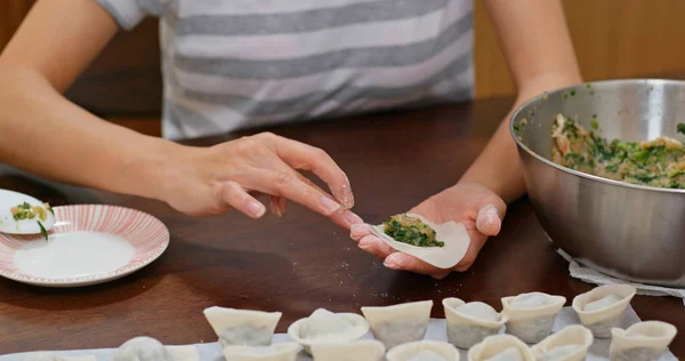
Work out how far the raw dumpling wrapper located at (433, 253) is from the camera's viewpoint. -> It's 111.5 centimetres away.
